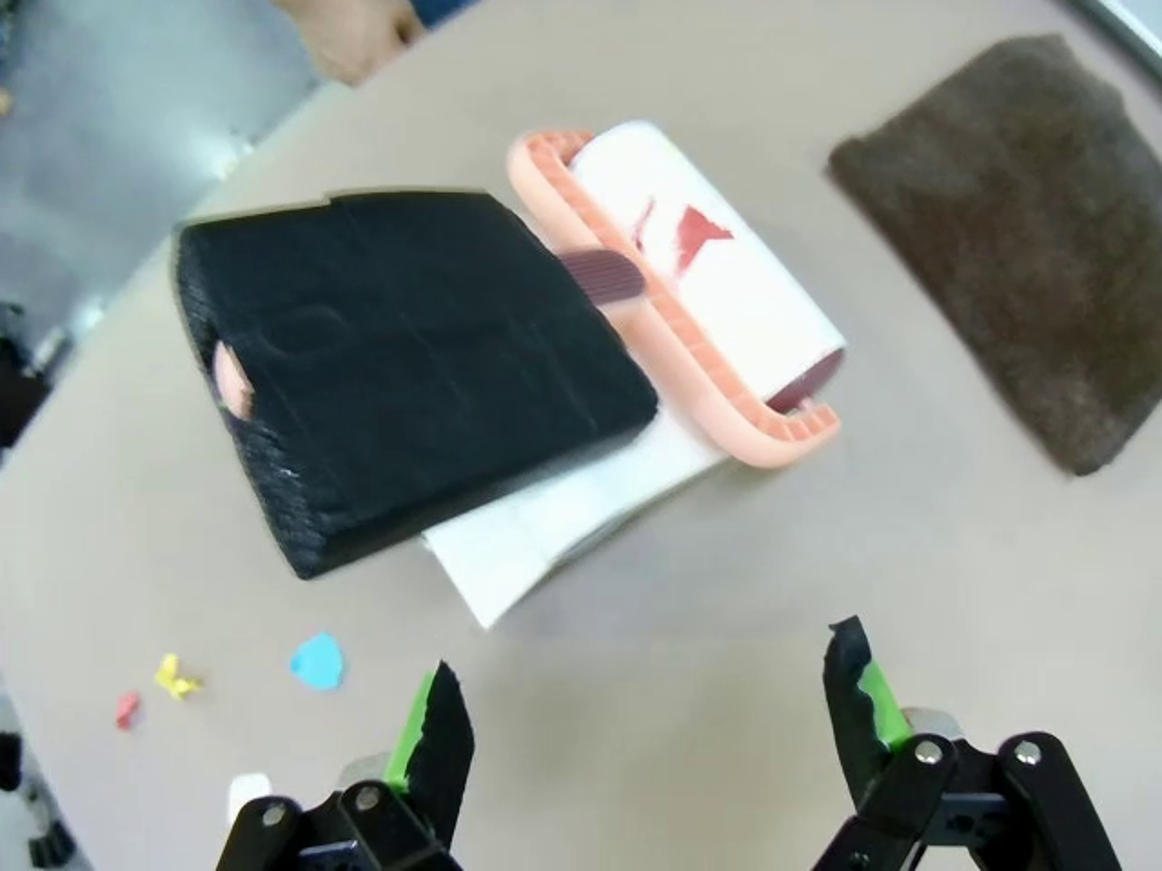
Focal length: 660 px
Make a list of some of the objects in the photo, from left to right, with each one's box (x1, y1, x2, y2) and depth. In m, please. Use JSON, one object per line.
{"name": "red plastic piece", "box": [116, 691, 140, 731], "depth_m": 0.262}
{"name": "yellow plastic piece", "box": [154, 653, 202, 700], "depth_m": 0.258}
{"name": "blue plastic piece", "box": [290, 633, 345, 691], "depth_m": 0.247}
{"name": "white paper", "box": [423, 122, 842, 628], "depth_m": 0.183}
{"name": "brown cloth", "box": [830, 36, 1162, 475], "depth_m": 0.216}

